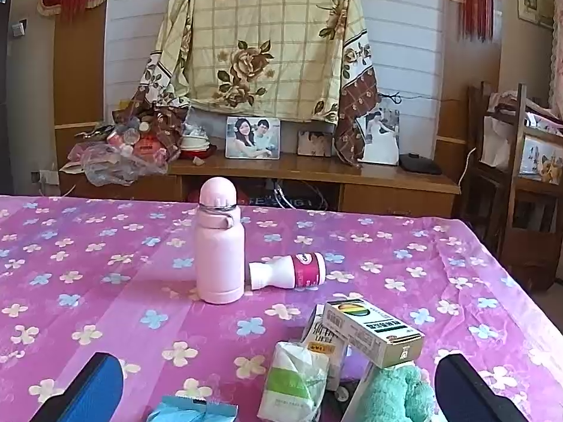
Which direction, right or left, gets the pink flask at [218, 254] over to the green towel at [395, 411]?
right
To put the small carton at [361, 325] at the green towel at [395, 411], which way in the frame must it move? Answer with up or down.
down
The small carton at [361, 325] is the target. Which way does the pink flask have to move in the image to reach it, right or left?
right
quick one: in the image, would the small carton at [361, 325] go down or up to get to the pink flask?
up
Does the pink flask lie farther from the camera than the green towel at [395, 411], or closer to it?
farther
